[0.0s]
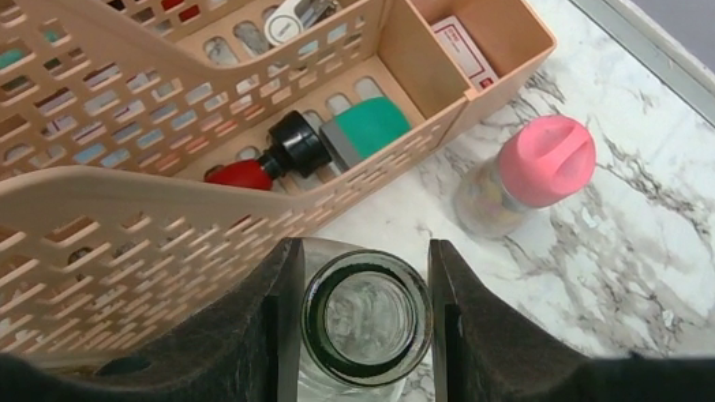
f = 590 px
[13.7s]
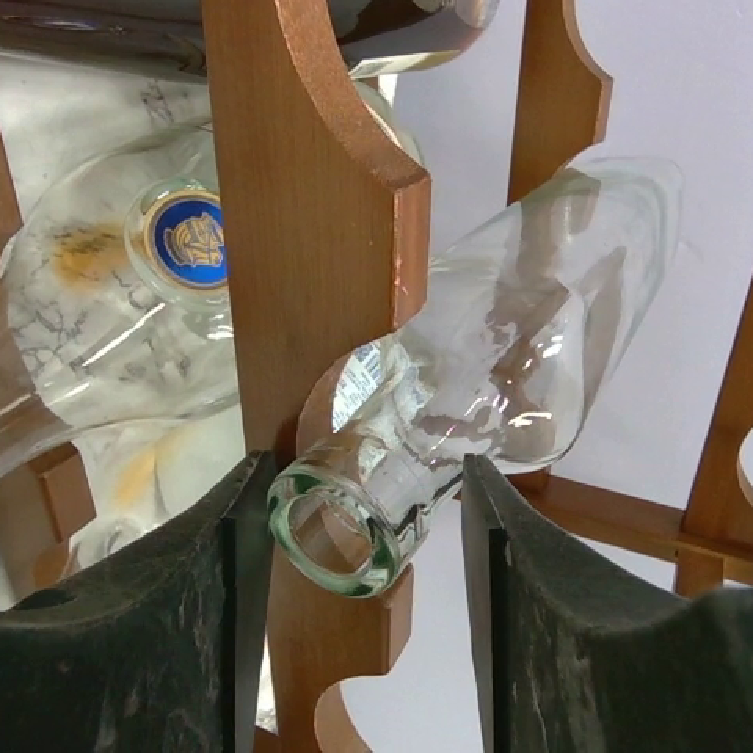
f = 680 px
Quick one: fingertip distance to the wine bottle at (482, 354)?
Estimated at 4.2 cm.

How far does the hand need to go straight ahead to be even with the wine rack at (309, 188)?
1.9 cm ahead.

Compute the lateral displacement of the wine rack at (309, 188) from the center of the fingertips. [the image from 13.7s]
It comes to 1.0 cm to the left.

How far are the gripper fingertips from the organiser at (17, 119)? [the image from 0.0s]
That's about 18.4 cm.

